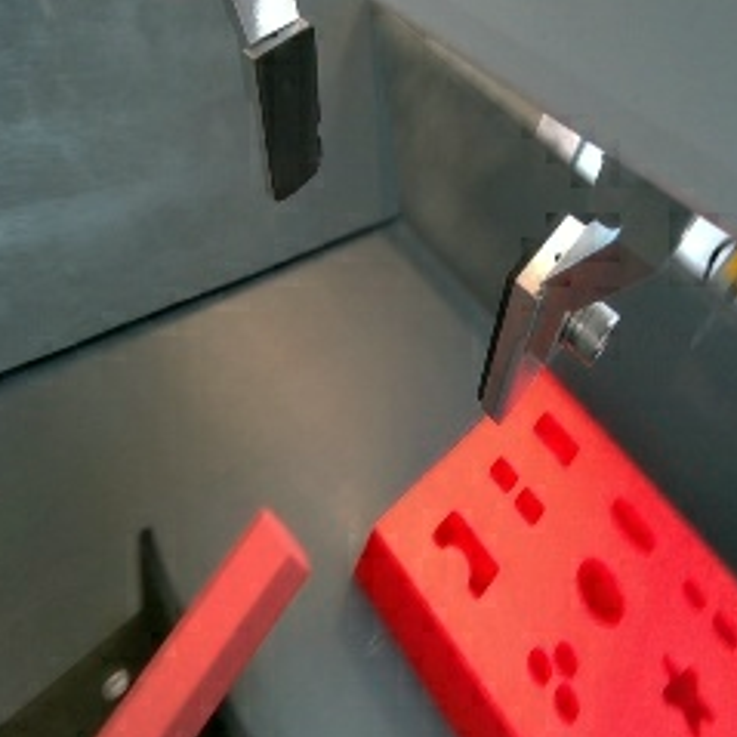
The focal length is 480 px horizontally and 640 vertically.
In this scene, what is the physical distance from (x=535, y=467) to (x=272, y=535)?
241 mm

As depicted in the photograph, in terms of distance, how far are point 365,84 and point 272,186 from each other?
0.461m

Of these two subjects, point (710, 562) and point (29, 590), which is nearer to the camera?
point (29, 590)

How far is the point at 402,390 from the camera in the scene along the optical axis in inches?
17.70

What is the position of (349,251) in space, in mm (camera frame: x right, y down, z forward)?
(-21, -99, 538)

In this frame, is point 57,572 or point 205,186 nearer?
point 57,572

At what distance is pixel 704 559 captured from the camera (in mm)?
384

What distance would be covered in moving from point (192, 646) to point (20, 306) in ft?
0.818

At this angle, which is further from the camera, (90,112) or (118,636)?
(90,112)

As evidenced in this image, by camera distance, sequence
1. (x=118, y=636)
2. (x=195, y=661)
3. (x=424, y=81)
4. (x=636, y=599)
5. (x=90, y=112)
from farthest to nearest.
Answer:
(x=424, y=81) > (x=90, y=112) > (x=636, y=599) > (x=118, y=636) > (x=195, y=661)

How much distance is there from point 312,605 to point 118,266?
0.817 ft

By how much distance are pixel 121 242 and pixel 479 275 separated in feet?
1.212

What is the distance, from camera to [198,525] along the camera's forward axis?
12.73 inches

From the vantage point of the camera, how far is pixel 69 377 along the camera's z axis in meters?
0.350

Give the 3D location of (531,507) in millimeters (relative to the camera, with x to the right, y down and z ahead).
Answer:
(124, 79, 366)

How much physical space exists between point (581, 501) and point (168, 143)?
40.5 cm

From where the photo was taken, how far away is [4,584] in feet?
0.885

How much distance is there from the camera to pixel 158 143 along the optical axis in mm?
402

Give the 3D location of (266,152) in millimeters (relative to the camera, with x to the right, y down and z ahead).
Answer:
(-32, -51, 150)

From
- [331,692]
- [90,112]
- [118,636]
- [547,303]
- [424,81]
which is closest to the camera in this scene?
[547,303]

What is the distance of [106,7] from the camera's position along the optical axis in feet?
1.240

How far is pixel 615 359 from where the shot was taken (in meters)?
0.486

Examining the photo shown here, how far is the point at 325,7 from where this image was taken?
0.528 meters
